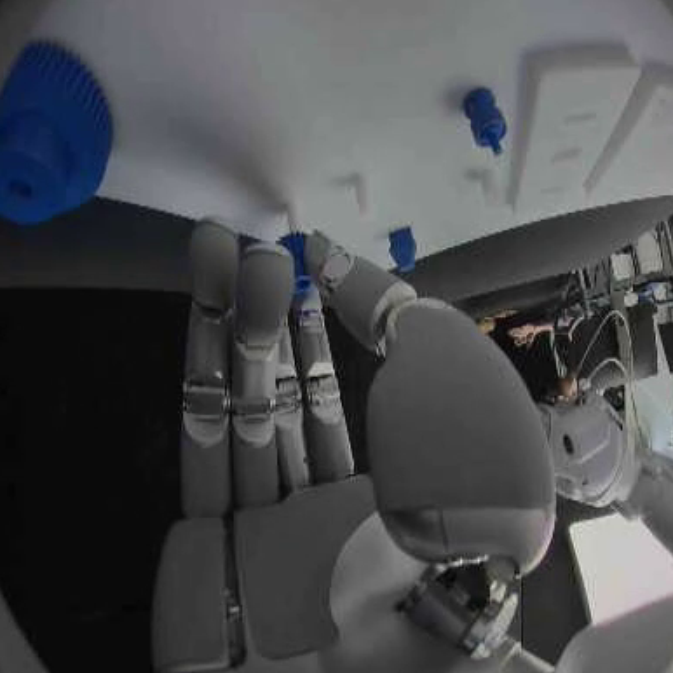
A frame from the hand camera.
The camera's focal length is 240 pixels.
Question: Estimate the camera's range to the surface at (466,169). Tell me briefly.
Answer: About 4.2 inches.

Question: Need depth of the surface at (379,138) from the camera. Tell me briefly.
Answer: It's 3.5 inches away.

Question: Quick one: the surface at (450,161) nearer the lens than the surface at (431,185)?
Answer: Yes.

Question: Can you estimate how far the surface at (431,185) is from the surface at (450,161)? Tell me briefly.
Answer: Approximately 0.8 inches.

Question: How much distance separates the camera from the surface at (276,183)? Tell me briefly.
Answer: 4.2 inches, roughly.

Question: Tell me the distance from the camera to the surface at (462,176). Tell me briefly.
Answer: 4.5 inches.

